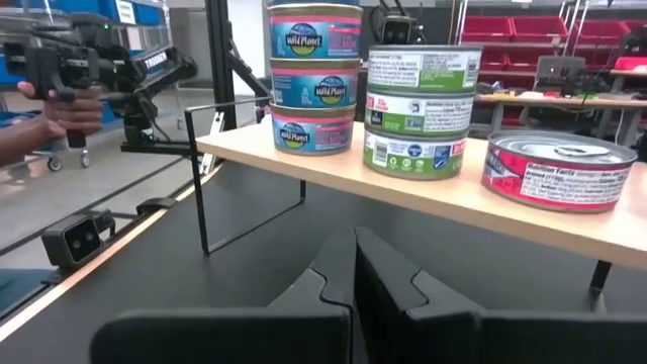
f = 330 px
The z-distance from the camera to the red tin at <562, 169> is nineteen centimetres.
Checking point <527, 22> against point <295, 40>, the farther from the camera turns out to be point <527, 22>.
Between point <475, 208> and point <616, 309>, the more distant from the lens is point <616, 309>.
